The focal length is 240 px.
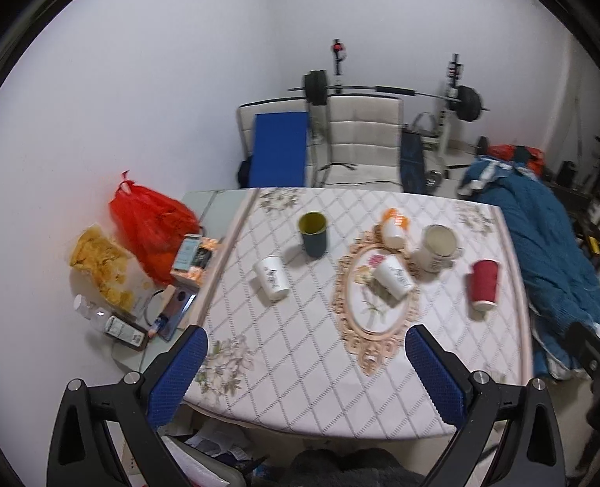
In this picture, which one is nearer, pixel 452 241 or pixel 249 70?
pixel 452 241

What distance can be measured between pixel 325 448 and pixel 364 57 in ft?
8.749

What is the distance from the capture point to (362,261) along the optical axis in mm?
584

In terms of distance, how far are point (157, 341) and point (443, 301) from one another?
28.86 inches

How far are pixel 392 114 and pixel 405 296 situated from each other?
3.217ft

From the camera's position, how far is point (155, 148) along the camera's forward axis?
2.234 ft

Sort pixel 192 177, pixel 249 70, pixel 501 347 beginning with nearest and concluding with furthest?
1. pixel 501 347
2. pixel 192 177
3. pixel 249 70

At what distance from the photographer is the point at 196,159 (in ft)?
3.029

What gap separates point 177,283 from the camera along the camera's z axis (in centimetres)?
61.1

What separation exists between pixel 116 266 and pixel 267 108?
1.060m

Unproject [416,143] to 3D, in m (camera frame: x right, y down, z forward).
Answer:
(0.993, -0.877, 1.777)

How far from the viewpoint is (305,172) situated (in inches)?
45.75

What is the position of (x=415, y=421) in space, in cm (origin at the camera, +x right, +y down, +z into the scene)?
(22.9, 35.1, 33.6)

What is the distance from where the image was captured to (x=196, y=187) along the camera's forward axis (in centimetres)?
96.2

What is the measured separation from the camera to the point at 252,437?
0.865 m

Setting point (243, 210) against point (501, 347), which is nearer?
point (501, 347)

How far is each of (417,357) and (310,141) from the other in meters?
1.294

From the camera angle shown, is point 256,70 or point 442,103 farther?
point 442,103

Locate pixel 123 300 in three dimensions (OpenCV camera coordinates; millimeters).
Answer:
(-480, 148, 510)

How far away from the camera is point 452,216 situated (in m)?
0.628

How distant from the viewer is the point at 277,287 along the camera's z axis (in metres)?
0.515

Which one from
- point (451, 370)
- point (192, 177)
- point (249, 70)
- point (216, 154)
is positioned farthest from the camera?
point (249, 70)

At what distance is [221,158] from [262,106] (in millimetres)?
369
